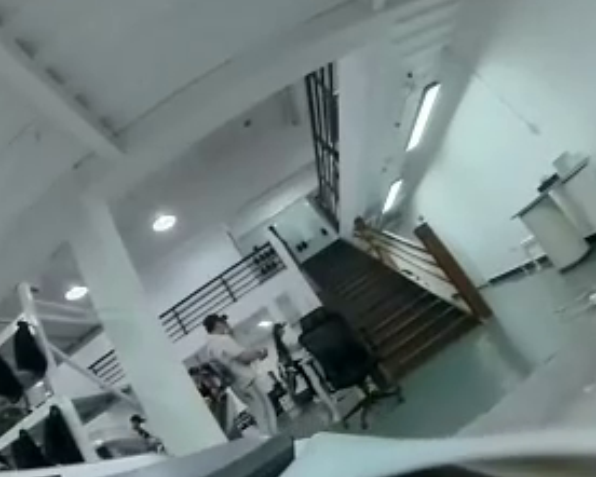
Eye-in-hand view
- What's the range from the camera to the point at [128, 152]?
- The point at [128, 152] sits about 199.1cm away.
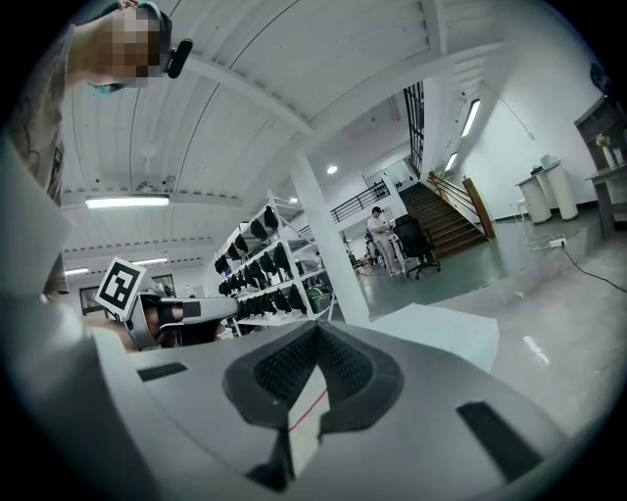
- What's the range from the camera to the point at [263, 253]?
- The point at [263, 253] sits about 160.5cm away.
